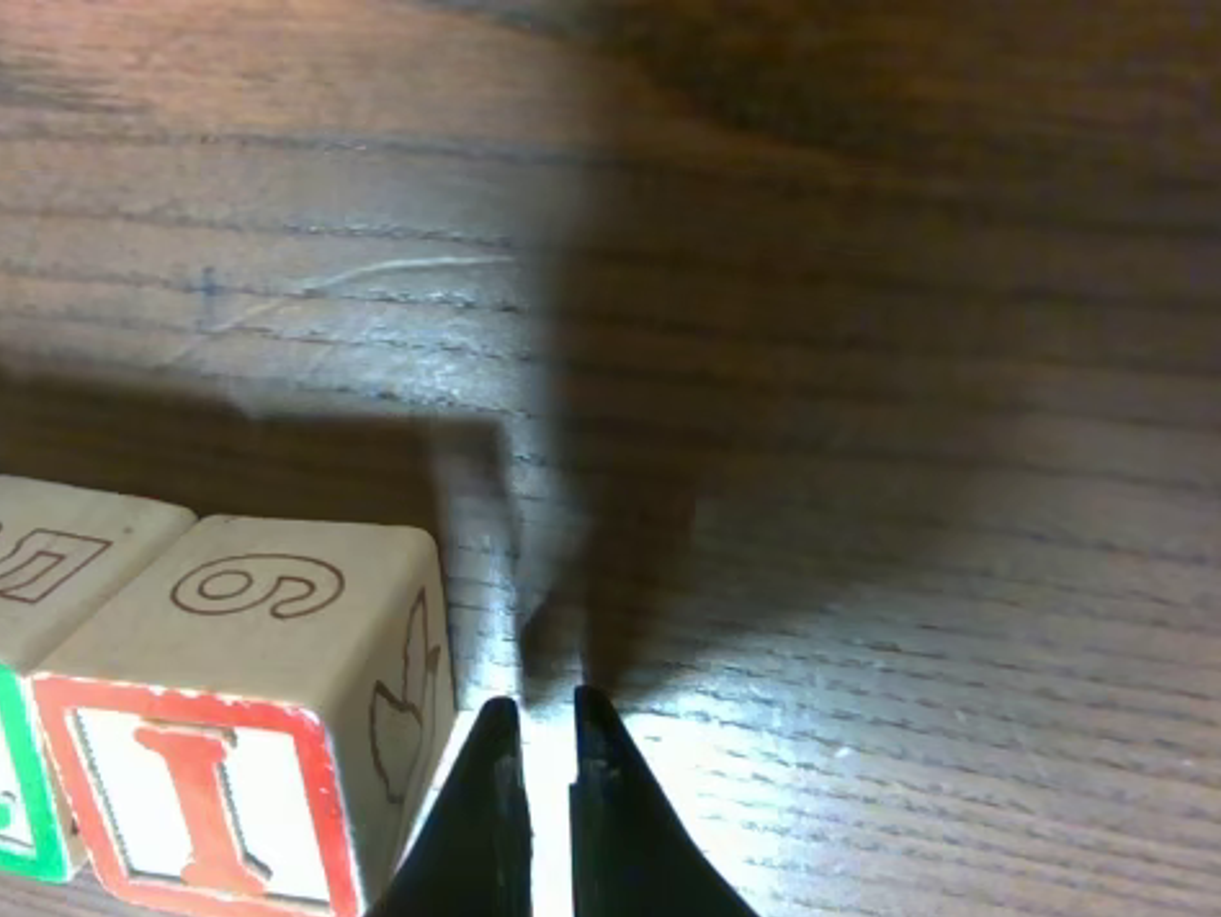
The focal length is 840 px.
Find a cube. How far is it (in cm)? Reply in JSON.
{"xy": [248, 696], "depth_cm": 7.2}
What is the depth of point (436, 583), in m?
0.095
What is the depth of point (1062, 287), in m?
0.071
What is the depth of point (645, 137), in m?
0.073
